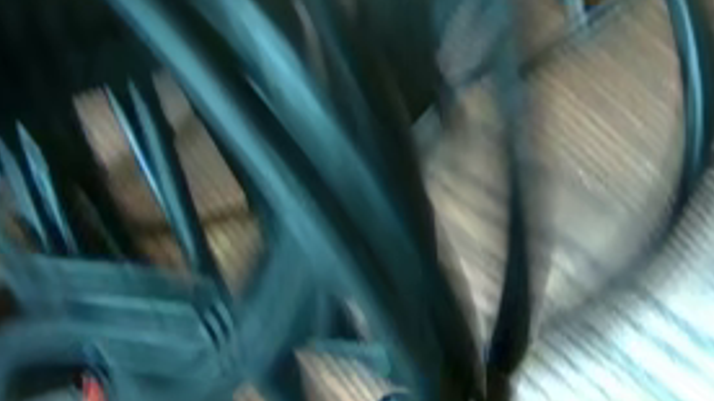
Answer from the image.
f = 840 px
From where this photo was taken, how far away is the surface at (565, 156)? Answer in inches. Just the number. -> 10.3
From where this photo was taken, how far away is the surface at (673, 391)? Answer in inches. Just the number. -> 9.6
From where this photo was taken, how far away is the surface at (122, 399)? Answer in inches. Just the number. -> 17.1
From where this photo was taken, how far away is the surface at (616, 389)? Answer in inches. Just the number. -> 10.1
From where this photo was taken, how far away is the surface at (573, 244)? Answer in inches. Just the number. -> 10.3
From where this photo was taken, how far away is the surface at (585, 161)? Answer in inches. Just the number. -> 10.1
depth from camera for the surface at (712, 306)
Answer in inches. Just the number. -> 9.1
